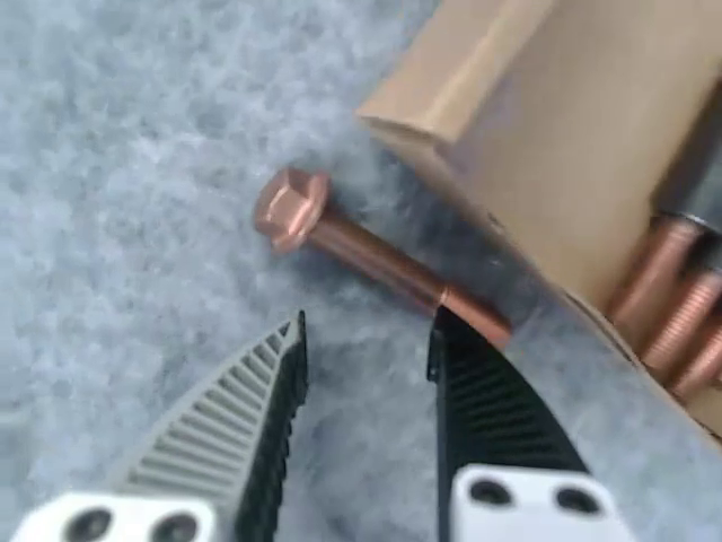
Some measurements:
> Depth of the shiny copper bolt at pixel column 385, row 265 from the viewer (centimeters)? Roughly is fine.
13 cm
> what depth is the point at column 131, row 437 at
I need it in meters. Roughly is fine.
0.14 m
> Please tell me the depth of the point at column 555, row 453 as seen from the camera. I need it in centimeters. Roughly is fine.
9 cm
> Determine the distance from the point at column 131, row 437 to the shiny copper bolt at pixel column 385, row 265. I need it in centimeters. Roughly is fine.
8 cm
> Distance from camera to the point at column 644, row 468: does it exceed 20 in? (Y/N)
N
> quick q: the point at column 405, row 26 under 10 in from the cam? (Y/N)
Y
